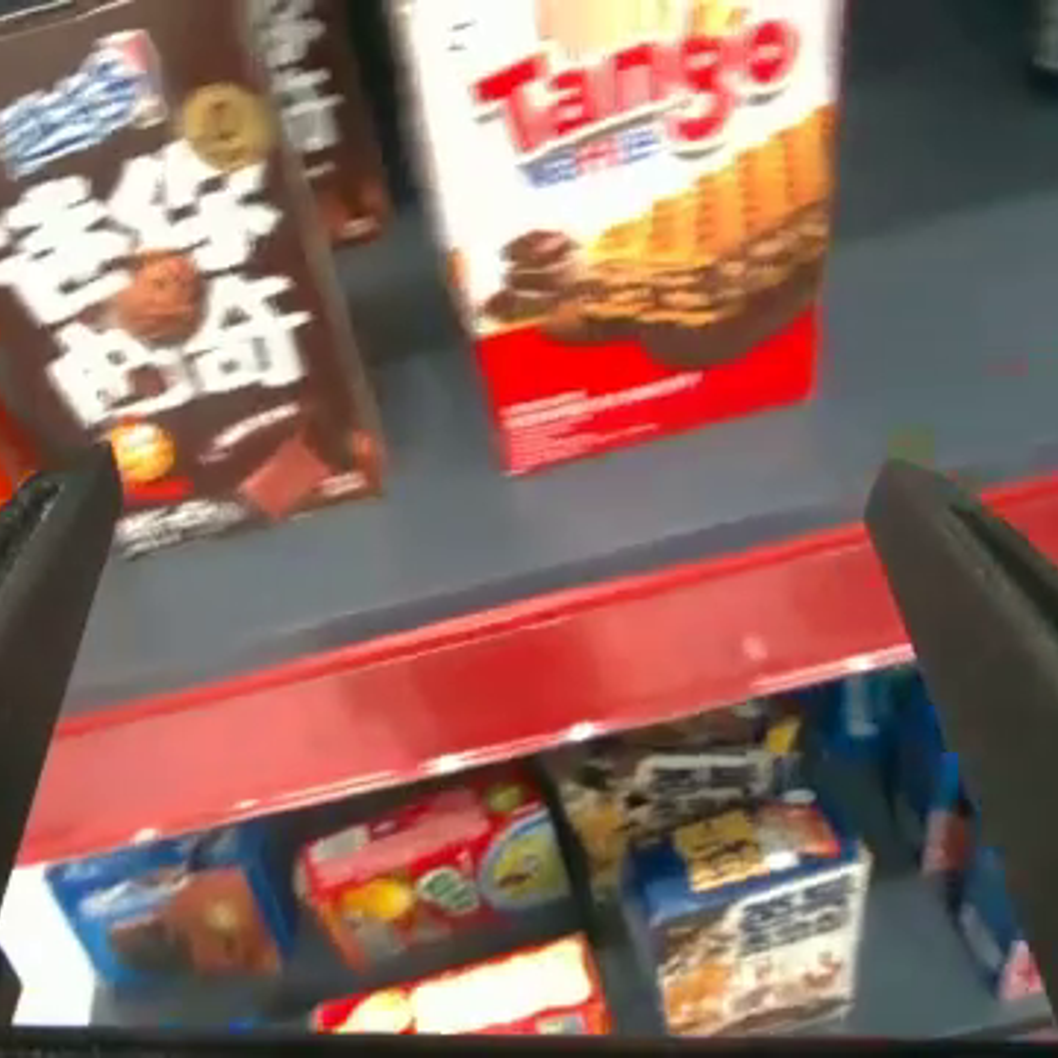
Prompt: Quick question, how long is the red box @ (448, 865)?
Response: 15.3 cm

